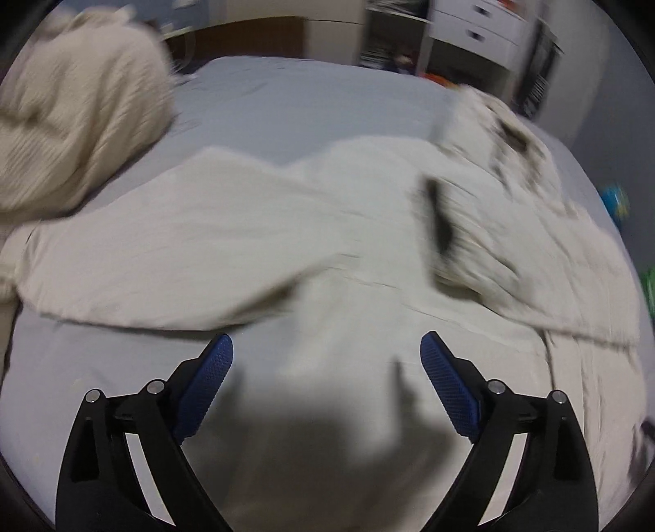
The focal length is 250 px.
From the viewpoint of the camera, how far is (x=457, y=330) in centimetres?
15.3

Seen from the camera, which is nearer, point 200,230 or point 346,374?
point 346,374

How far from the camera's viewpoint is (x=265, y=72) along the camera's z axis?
58.5cm

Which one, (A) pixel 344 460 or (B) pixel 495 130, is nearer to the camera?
(A) pixel 344 460

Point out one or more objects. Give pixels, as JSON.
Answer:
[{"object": "knit blanket", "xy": [74, 123]}]

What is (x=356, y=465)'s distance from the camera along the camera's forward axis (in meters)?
0.096

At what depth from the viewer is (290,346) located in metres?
0.132

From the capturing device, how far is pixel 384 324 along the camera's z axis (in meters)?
0.146

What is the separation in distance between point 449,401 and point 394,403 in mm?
49

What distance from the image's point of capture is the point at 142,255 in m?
0.171

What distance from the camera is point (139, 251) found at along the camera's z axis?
0.174 metres

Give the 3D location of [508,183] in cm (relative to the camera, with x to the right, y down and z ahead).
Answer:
(24.7, -11.6, 26.2)

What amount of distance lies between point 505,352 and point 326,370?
136 millimetres

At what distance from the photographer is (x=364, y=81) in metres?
0.541

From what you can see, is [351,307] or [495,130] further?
[495,130]

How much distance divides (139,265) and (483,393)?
0.231 m

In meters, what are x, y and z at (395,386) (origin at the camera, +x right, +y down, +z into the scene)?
(0.038, 0.064, 0.124)

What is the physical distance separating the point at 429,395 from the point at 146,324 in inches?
7.41
